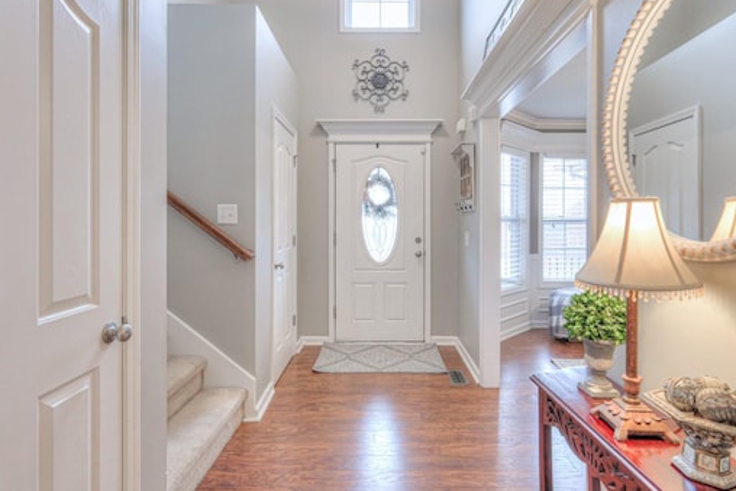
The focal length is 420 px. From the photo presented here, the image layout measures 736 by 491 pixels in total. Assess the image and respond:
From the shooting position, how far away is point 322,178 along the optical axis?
421 centimetres

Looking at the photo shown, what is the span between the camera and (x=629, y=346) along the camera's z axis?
1005 mm

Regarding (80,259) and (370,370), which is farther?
(370,370)

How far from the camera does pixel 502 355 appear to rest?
13.0 ft

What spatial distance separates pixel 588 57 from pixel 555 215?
3865 mm

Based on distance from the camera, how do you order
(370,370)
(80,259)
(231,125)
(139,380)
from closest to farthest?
(80,259) < (139,380) < (231,125) < (370,370)

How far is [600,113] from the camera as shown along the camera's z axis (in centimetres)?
133

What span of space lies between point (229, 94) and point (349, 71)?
6.10 feet

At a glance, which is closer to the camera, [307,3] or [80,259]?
[80,259]

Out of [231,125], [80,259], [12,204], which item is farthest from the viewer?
[231,125]

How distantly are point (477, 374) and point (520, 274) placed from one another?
188 centimetres

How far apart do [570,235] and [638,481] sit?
14.9ft

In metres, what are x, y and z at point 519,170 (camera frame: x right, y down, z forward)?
(1.73, -0.86, 4.65)

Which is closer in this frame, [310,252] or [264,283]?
[264,283]

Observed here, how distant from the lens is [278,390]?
10.3 ft

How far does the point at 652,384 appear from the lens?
1182mm

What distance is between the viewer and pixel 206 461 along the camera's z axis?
213cm

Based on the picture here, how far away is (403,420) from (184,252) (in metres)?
1.73

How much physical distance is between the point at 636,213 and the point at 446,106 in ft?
11.4

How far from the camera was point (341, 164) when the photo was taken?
4176mm

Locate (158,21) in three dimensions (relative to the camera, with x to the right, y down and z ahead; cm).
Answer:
(-78, -84, 153)

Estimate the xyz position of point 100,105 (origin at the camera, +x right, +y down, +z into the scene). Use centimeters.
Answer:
(-77, -41, 120)

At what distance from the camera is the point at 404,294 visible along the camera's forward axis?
427 centimetres
